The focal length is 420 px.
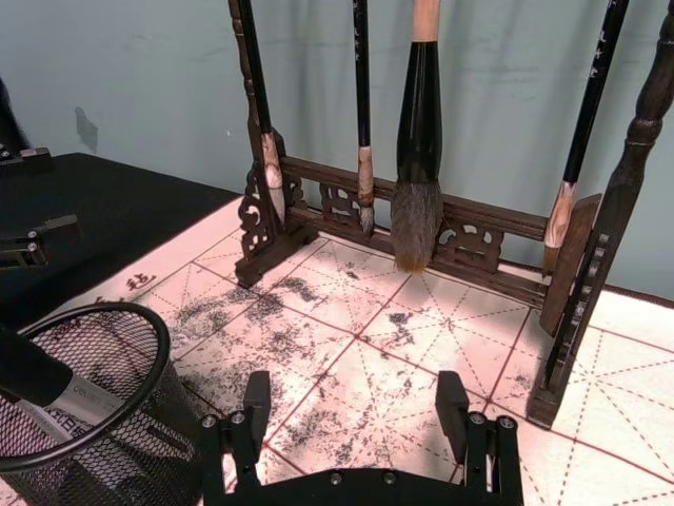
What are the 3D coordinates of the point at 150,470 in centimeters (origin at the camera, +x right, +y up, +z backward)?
(-8.5, -10.1, -19.0)

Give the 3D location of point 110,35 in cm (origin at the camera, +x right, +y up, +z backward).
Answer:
(-28.4, 27.6, -52.0)

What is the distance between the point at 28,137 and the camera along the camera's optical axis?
31.28 inches

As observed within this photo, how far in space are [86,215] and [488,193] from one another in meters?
0.464

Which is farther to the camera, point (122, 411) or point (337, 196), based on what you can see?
point (337, 196)

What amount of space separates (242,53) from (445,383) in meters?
0.250

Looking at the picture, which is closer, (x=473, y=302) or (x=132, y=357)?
(x=132, y=357)

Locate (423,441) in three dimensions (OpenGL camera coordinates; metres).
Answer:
(0.053, -0.110, -0.242)

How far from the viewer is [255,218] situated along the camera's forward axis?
0.358 metres

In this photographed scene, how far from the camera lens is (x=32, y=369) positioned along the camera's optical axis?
6.59 inches

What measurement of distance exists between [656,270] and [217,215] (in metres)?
0.419

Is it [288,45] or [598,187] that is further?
[288,45]

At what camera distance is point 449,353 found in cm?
29.2

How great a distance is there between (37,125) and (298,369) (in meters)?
0.759

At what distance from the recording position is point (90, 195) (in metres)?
0.559

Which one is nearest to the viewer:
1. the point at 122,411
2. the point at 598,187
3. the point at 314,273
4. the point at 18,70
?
the point at 122,411

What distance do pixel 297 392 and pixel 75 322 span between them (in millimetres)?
139

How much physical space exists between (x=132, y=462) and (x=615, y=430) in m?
0.257

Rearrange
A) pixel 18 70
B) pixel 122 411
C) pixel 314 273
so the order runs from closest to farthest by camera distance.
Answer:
pixel 122 411
pixel 314 273
pixel 18 70

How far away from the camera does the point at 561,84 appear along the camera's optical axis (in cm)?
29.2

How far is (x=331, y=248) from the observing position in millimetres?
410

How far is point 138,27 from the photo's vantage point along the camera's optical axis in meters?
0.486

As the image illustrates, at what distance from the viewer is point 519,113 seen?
31.6 centimetres
